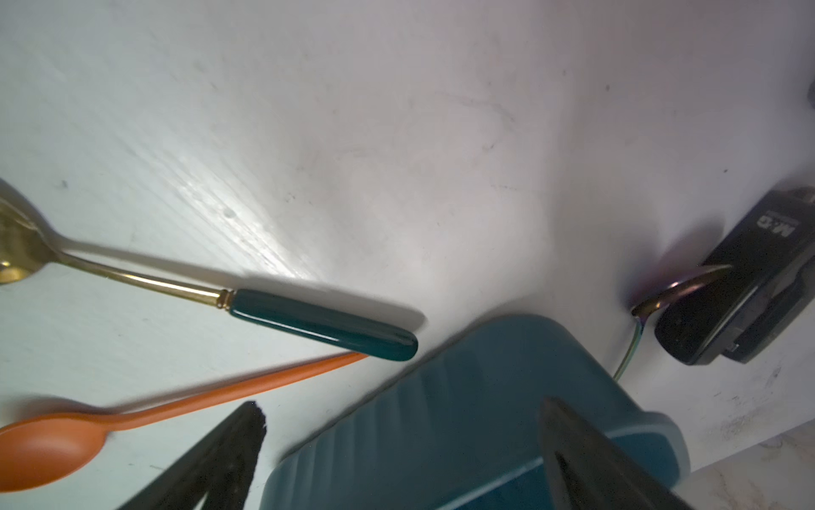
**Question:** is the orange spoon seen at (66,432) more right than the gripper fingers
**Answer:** no

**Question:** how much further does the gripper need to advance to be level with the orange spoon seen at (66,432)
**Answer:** Still 2.3cm.

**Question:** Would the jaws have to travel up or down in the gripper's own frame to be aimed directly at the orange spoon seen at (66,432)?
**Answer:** Shift down.

